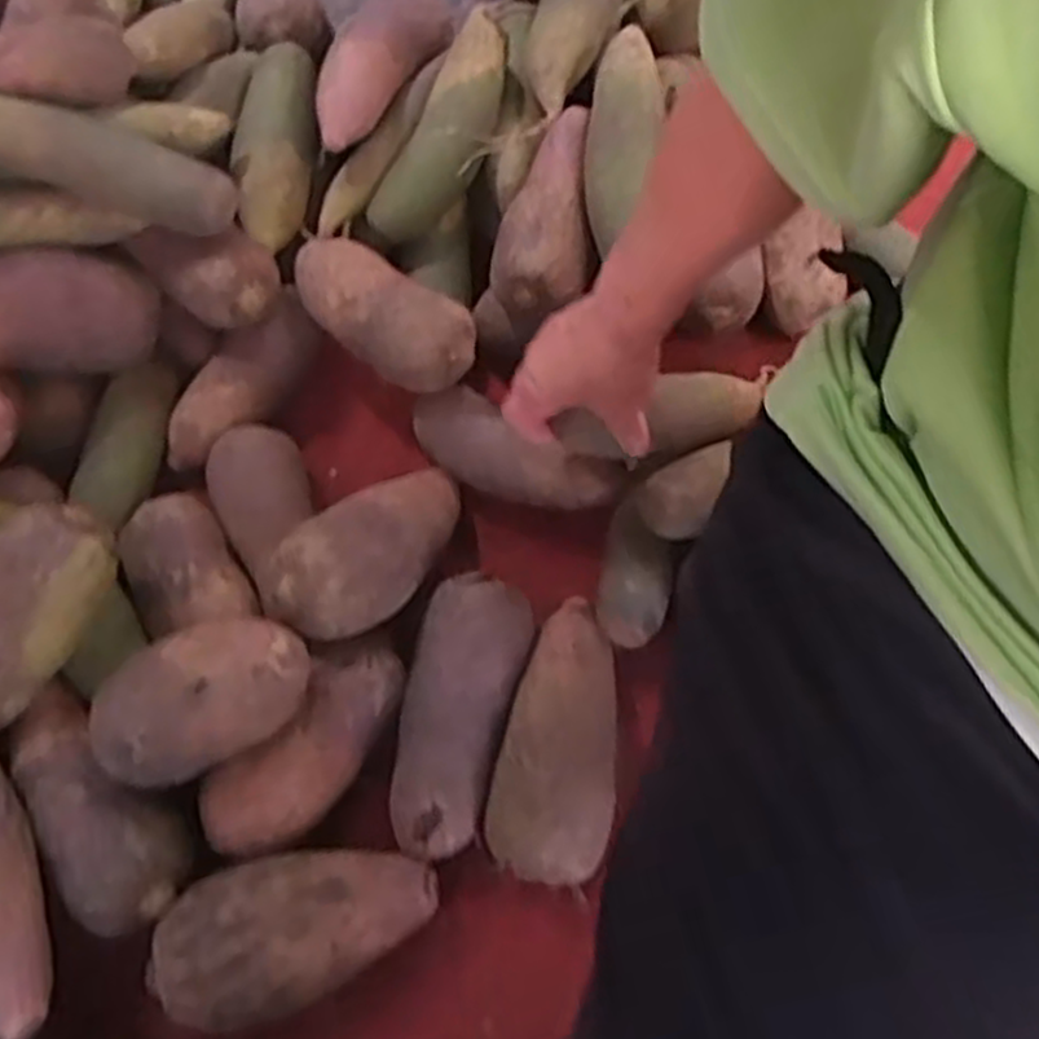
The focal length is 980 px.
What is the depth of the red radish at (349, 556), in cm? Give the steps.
Opposite edges: (267, 612), (459, 494)
True size ≈ 14.7 cm
Size in the image = sqrt((459 - 267)^2 + (612 - 494)^2) = 225 px
Depth = focal length * true size / size in the image = 980 * 14.7 / 225 = 64.0 cm
